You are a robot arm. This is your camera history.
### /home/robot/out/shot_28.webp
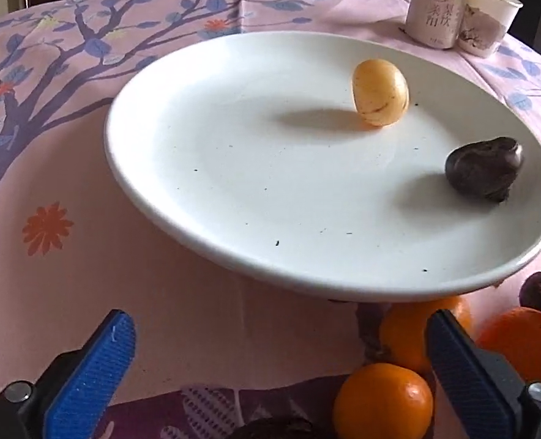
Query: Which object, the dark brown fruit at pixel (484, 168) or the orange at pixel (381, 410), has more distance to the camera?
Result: the dark brown fruit
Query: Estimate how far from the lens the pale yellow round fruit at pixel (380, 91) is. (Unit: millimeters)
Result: about 216 millimetres
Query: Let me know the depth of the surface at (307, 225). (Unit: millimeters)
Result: about 178 millimetres
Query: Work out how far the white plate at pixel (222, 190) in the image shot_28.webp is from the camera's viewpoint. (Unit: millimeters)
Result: about 192 millimetres
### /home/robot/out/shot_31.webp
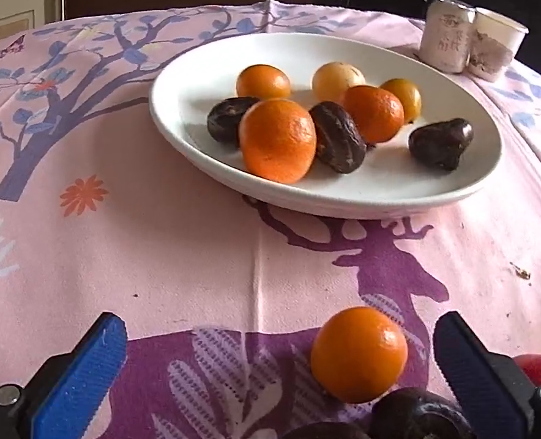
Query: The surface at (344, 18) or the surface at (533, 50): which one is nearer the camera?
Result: the surface at (344, 18)
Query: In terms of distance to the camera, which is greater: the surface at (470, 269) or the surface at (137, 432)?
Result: the surface at (470, 269)
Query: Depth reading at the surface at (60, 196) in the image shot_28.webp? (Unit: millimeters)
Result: about 191 millimetres
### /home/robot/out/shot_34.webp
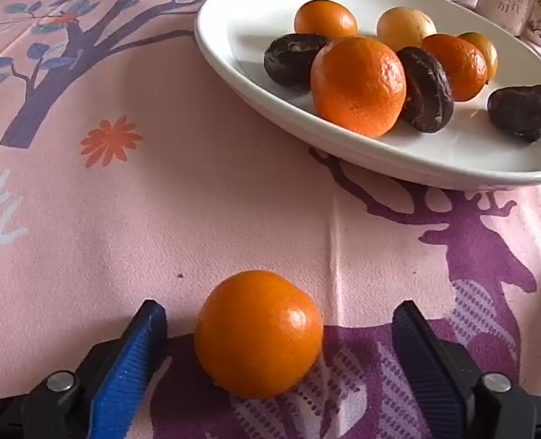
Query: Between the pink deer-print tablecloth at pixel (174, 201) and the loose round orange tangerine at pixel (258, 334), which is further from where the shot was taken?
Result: the pink deer-print tablecloth
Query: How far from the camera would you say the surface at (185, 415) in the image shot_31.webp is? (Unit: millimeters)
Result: about 128 millimetres
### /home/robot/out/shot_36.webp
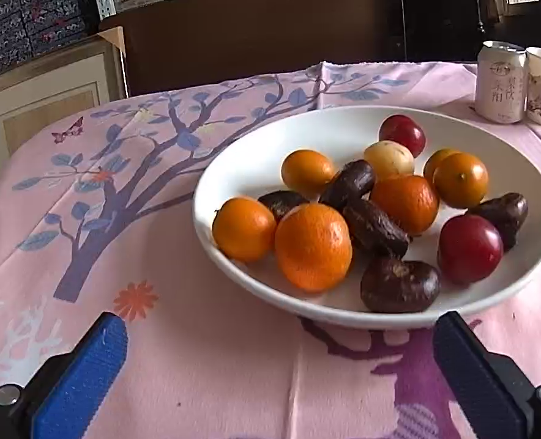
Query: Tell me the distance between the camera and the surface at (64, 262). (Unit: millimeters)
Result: about 267 millimetres
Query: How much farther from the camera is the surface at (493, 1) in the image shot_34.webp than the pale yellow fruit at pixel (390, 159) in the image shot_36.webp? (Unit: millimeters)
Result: 49 millimetres
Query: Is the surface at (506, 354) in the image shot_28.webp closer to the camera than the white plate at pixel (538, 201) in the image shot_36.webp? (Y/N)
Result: Y
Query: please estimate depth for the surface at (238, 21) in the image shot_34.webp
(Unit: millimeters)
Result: about 219 millimetres
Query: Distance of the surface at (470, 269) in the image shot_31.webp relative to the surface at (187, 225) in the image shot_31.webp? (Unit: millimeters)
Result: about 157 millimetres
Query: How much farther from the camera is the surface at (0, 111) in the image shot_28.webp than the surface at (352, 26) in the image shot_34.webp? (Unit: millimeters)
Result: 36 millimetres
